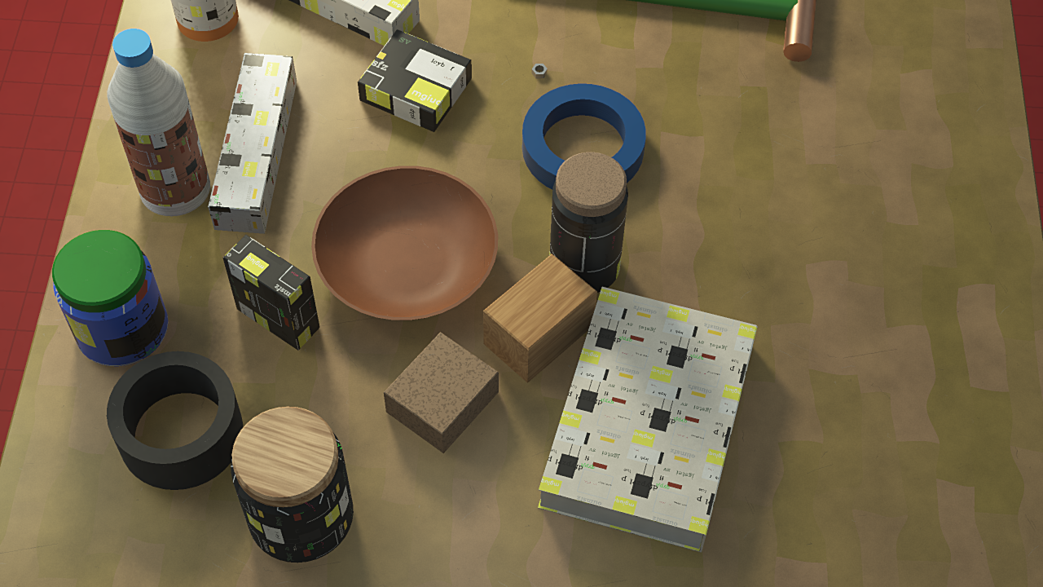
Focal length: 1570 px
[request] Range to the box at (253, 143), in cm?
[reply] 141
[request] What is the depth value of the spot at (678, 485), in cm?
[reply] 124
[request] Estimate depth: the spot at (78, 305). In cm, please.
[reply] 125
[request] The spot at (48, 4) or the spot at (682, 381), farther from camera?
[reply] spot at (48, 4)
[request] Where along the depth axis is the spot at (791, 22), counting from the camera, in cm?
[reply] 151
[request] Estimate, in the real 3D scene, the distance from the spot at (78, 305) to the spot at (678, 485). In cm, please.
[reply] 50
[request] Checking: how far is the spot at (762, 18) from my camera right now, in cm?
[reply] 154
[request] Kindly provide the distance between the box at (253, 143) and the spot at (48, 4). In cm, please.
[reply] 113
